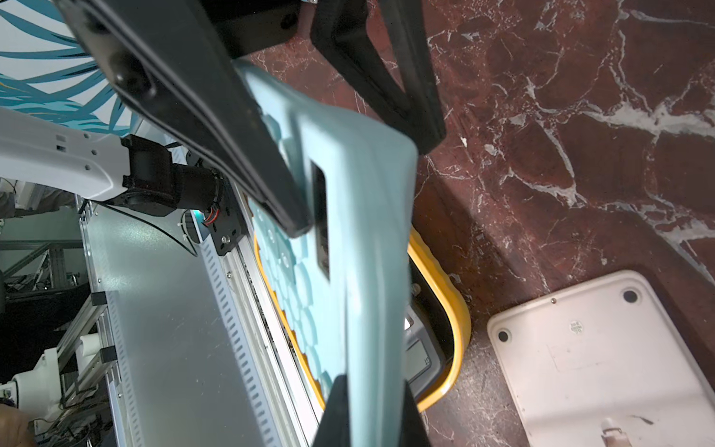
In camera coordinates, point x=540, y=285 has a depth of 26 centimeters.
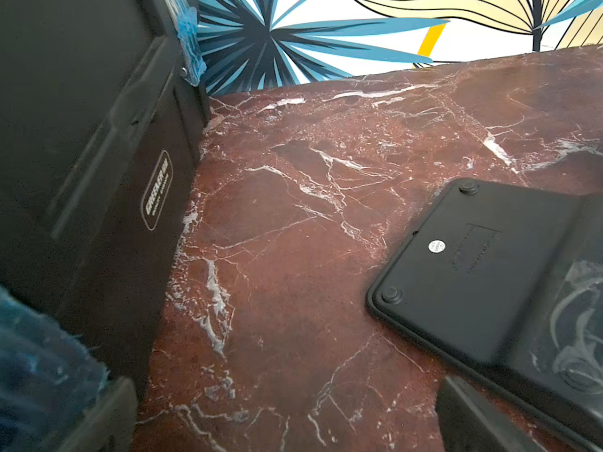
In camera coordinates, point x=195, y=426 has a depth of 17 centimeters.
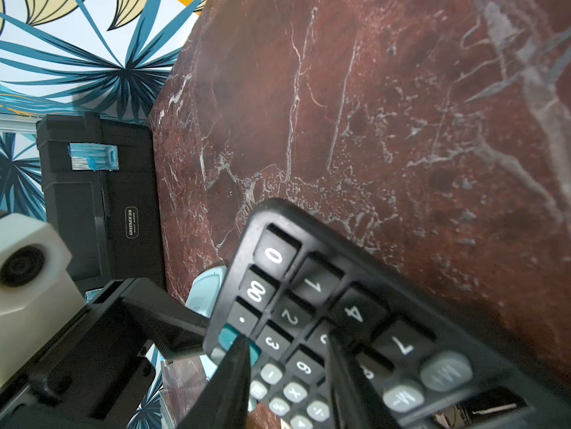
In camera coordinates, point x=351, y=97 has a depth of 14 centimeters.
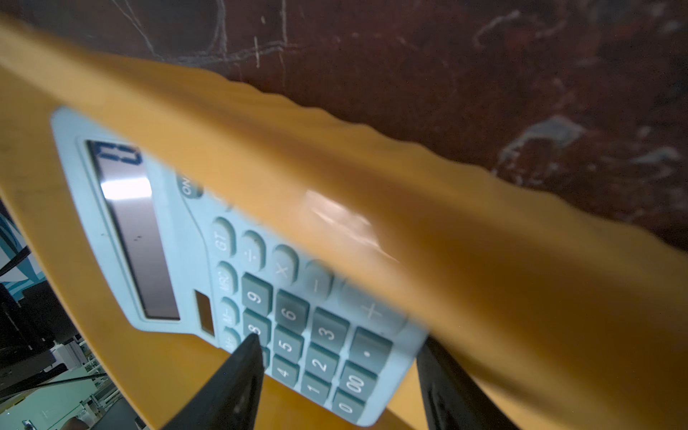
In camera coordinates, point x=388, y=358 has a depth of 9 centimeters.
